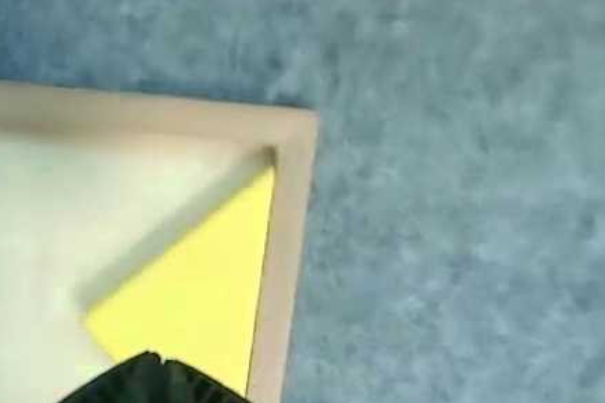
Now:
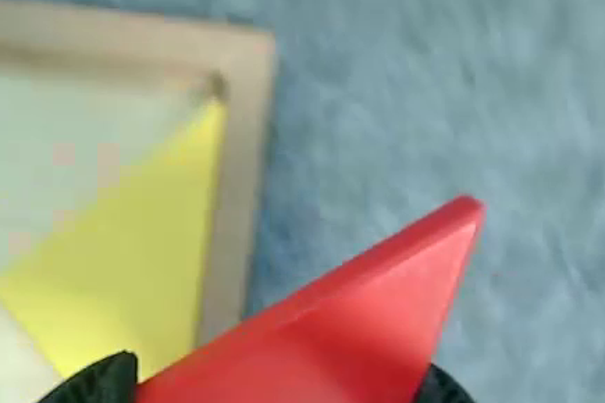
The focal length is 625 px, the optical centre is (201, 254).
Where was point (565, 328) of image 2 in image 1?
[558, 342]
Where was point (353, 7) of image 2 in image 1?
[384, 84]
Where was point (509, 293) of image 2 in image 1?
[512, 315]
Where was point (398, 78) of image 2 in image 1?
[422, 142]
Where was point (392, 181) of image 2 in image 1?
[416, 226]
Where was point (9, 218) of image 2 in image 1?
[95, 264]
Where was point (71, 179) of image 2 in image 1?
[147, 232]
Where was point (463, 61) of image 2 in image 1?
[477, 127]
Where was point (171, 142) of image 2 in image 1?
[233, 205]
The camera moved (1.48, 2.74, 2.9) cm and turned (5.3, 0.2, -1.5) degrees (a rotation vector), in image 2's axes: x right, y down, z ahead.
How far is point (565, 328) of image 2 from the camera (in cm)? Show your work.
Same point in image 1: (558, 342)
Lens distortion: small
Without the rotation = (558, 342) rotated by (-5.3, -0.2, 1.5) degrees = (558, 411)
Disparity in y = 411 − 328 = 83 px
Pixels from centre = 411 − 254 = 157 px
Depth = (focal length × move down − pixels from centre × move ahead) ÷ disparity = (625 × 2.74 − 157 × 2.9) ÷ 83 = (1712.5 − 455.3) ÷ 83 = 1257.2 ÷ 83 = 15.1 cm
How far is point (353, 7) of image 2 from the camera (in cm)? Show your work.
Same point in image 1: (384, 84)
Lens distortion: small
Without the rotation = (384, 84) rotated by (-5.3, -0.2, 1.5) degrees = (382, 150)
Disparity in y = 150 − 7 = 143 px
Pixels from centre = 150 − 254 = -104 px
Depth = (focal length × move down − pixels from centre × move ahead) ÷ disparity = (625 × 2.74 − (-104) × 2.9) ÷ 143 = (1712.5 − (-301.6)) ÷ 143 = 2014.1 ÷ 143 = 14.1 cm
